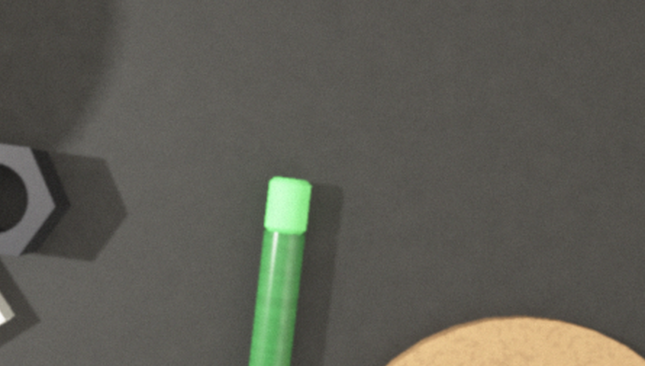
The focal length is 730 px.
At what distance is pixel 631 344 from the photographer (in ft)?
0.621

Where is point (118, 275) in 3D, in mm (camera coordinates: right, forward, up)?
(-52, 183, -23)

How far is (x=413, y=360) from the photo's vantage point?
18.2cm

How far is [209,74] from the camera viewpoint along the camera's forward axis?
0.185 m

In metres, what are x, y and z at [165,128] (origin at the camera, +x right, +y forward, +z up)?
(-0.039, 0.184, 0.014)

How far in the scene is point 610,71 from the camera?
190mm

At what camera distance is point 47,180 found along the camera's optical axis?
17.1 centimetres

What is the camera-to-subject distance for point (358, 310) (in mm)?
186

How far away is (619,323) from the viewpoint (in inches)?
7.44

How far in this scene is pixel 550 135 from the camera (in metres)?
0.189

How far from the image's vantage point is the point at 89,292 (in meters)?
0.183
